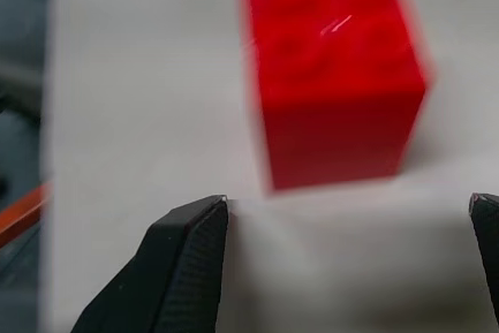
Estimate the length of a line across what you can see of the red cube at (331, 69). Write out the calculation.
Physical span ≈ 3.0 cm
Edge pixels: (254, 79), (423, 59)
Span in pixels = √((423 - 254)² + (79 - 59)²) = 170 px
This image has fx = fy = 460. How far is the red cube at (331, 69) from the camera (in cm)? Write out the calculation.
Depth = focal length · physical span / span in pixels = 460 · 3.0 / 170 = 8.1 cm
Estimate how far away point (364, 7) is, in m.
0.084
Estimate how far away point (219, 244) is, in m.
0.090
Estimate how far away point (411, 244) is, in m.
0.100
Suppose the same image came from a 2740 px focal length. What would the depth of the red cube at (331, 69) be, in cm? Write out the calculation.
Depth = focal length · physical span / span in pixels = 2740 · 3.0 / 170 = 48.4 cm
